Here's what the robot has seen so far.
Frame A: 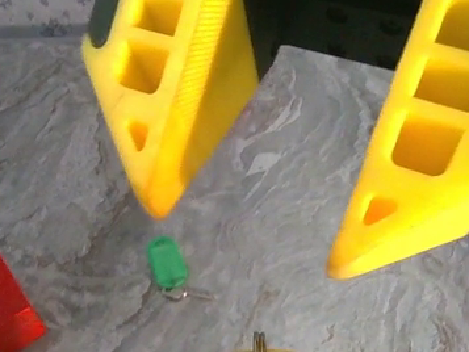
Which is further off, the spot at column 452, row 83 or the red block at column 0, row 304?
the red block at column 0, row 304
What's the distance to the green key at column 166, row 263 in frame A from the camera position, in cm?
36 centimetres
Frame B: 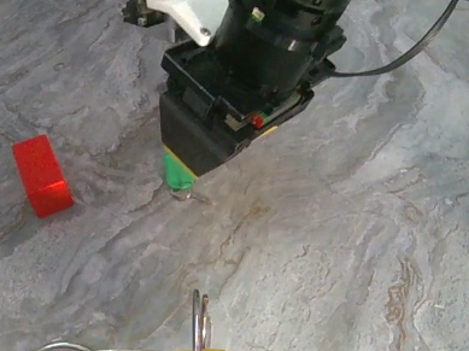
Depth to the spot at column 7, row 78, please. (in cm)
48 centimetres
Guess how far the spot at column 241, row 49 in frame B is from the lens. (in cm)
26 centimetres
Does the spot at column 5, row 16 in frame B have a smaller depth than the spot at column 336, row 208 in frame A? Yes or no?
no
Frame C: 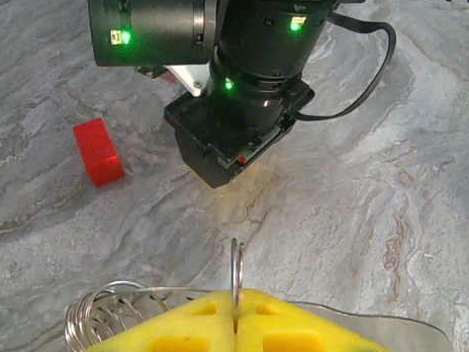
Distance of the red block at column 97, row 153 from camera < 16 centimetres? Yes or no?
no
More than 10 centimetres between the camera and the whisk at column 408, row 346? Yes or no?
yes
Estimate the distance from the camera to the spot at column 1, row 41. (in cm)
55 centimetres
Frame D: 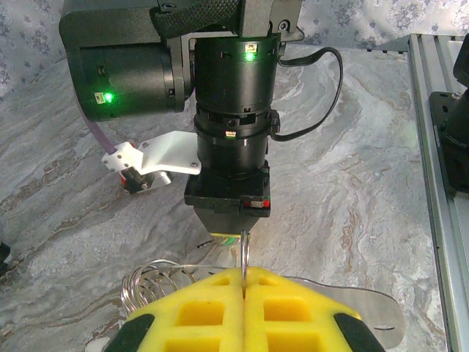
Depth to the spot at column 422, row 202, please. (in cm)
33 centimetres
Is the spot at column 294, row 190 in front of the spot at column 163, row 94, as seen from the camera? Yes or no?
no
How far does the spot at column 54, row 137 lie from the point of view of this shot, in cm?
45 centimetres
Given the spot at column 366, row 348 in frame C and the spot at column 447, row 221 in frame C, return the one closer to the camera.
the spot at column 366, row 348 in frame C
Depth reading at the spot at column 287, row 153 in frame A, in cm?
44 centimetres
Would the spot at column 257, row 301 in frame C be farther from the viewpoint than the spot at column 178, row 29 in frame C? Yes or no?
no
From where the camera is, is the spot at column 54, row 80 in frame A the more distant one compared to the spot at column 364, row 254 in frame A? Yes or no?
yes
